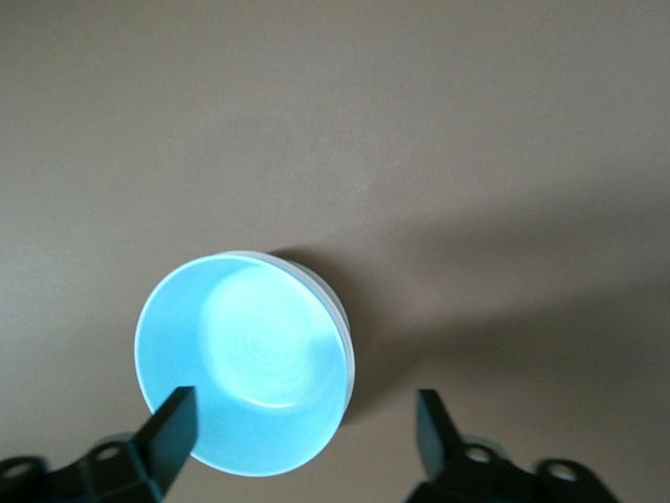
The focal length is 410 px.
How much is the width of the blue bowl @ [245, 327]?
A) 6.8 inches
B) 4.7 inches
B)
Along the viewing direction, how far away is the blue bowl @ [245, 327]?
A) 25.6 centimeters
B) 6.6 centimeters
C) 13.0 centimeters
A)
